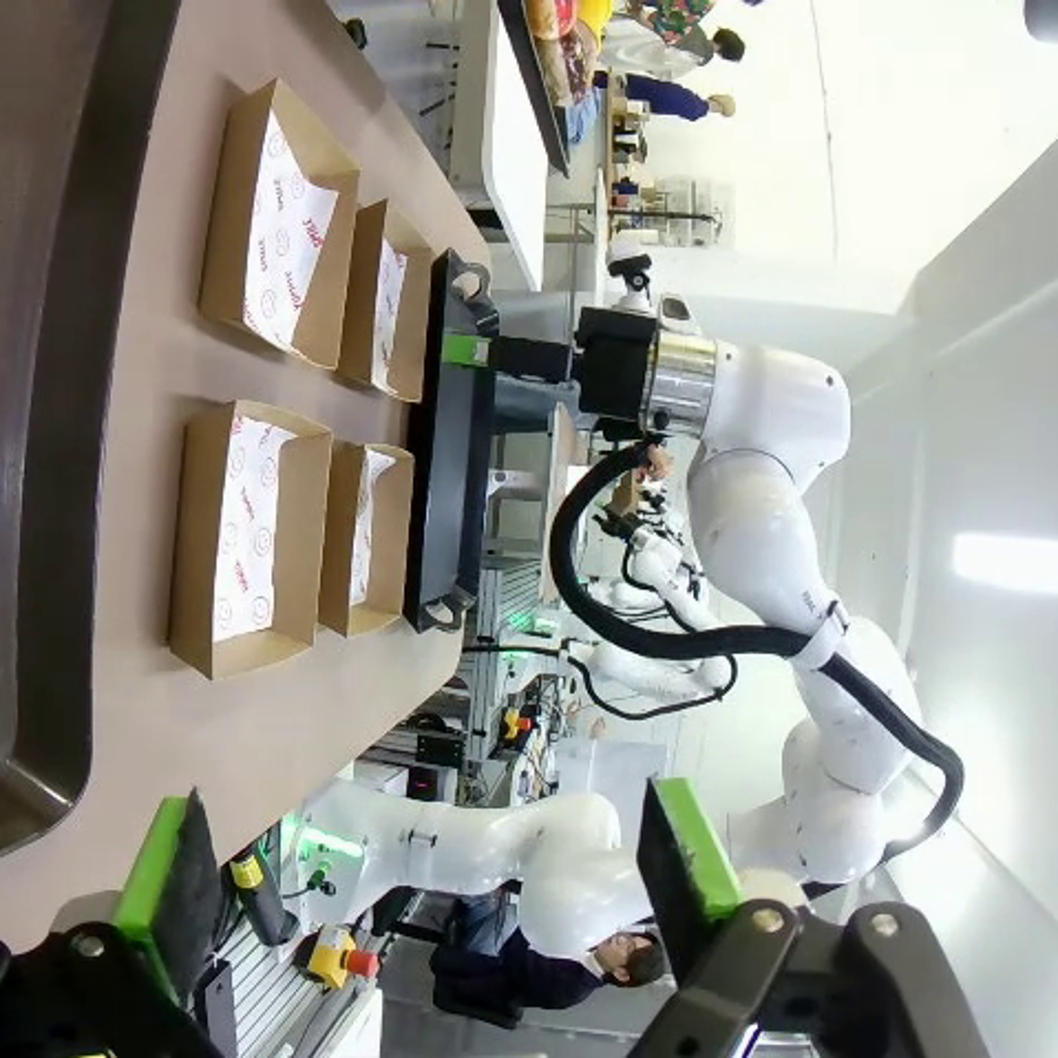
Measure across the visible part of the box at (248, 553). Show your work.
True size ≈ 15.7 cm
Edges: (238, 672), (261, 404)
Size in the image = √((261 − 238)² + (672 − 404)²) = 269 px
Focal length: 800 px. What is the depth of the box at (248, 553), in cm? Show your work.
Depth = focal length × true size ÷ size in the image = 800 × 15.7 ÷ 269 = 46.7 cm
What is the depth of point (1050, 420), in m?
2.42
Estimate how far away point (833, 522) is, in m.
4.41
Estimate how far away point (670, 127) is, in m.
4.13
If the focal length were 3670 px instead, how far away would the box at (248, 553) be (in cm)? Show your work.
Depth = focal length × true size ÷ size in the image = 3670 × 15.7 ÷ 269 = 214.2 cm
